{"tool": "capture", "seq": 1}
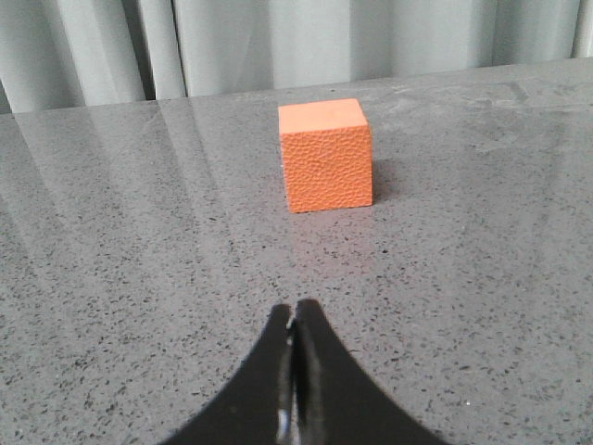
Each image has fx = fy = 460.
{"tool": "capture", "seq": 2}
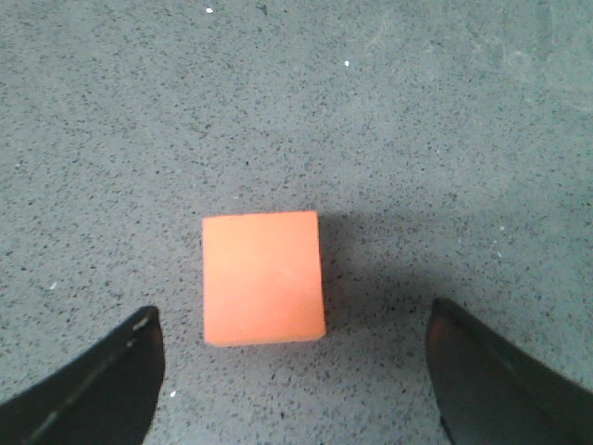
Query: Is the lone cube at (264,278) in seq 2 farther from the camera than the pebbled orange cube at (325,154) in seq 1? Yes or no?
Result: No.
